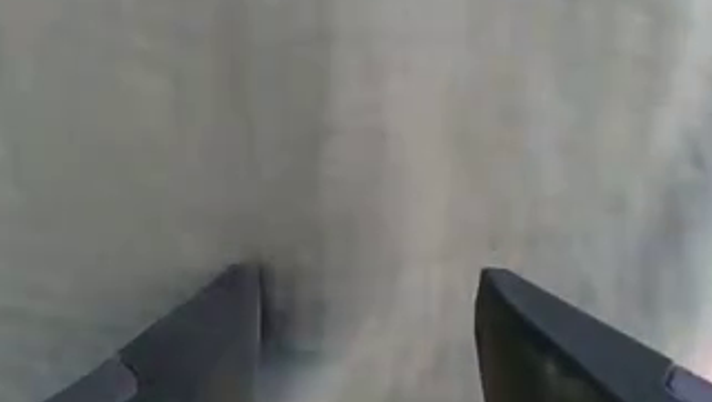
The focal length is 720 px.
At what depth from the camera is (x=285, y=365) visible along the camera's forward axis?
0.115 m

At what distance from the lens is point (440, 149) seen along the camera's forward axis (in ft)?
0.379

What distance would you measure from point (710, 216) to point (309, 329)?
79 mm

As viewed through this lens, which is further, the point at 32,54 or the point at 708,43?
the point at 708,43

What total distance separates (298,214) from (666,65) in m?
0.068

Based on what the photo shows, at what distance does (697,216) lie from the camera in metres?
0.140

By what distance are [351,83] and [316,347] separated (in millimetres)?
42

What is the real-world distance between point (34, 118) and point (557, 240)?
0.292ft

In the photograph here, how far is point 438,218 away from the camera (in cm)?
11.9

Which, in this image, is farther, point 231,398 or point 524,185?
point 524,185

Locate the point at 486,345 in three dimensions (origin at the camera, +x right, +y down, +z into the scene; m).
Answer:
(0.017, 0.019, 0.099)

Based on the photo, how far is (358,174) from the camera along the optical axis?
0.359ft

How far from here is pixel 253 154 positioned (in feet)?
0.341

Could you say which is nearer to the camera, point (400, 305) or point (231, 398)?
point (231, 398)

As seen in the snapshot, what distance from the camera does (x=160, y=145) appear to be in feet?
0.327

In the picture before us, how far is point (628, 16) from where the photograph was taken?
12.1 cm

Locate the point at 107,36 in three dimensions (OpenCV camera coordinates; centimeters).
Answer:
(-3.3, -2.2, 9.2)

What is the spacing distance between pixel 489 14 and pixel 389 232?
0.037 m

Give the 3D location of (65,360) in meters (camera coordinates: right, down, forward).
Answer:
(-0.043, 0.023, 0.102)

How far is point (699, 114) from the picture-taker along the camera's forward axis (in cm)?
13.6
